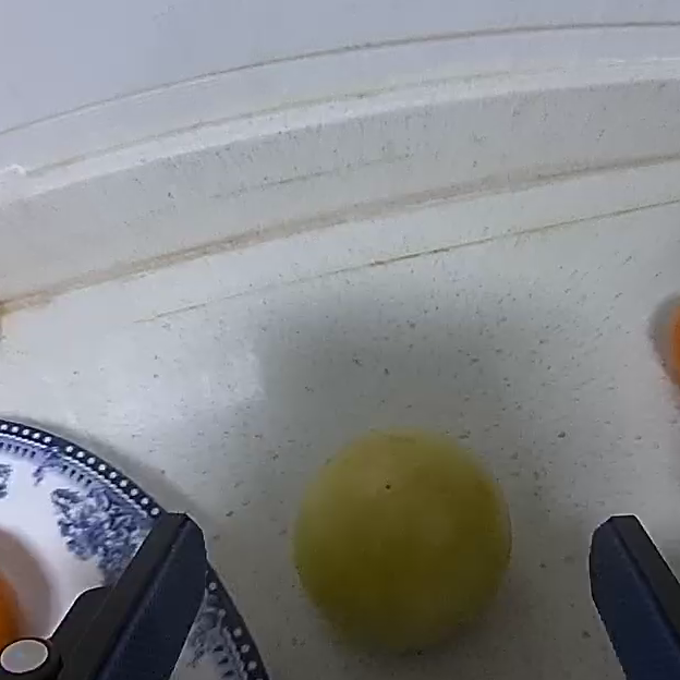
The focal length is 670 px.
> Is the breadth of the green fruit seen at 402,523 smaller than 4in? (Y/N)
Y.
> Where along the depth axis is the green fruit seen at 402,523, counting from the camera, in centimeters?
13
